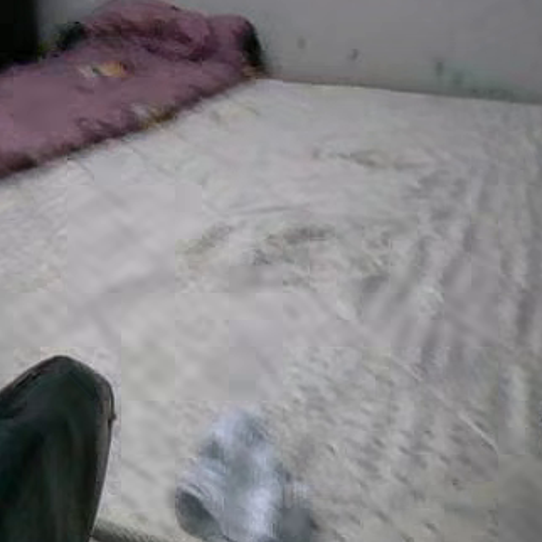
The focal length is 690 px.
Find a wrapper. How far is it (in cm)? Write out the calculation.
Location: (243, 488)
Endpoints: (195, 457), (315, 532)
Size in the image = √((315 − 195)² + (532 − 457)²) = 142 px
Real size ≈ 7.7 cm
Depth = focal length × real size / size in the image = 690 × 7.7 / 142 = 37.4 cm
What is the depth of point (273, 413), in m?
0.459
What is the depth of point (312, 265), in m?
0.667
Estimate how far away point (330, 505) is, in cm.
38.6
